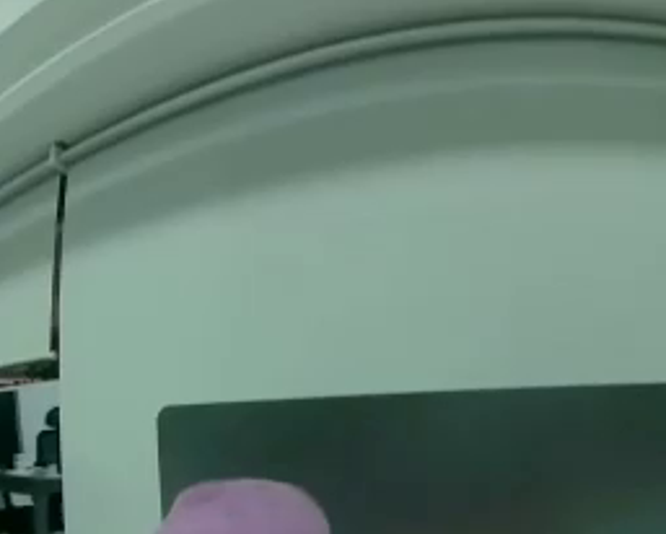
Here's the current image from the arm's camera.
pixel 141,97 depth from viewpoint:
91.1 cm
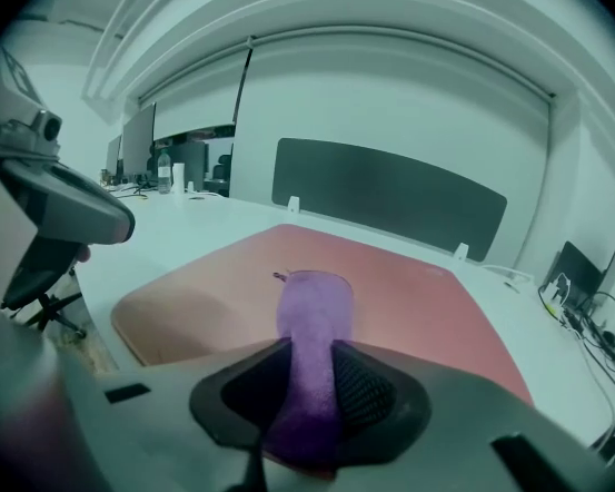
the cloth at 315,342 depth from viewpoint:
10.0 cm
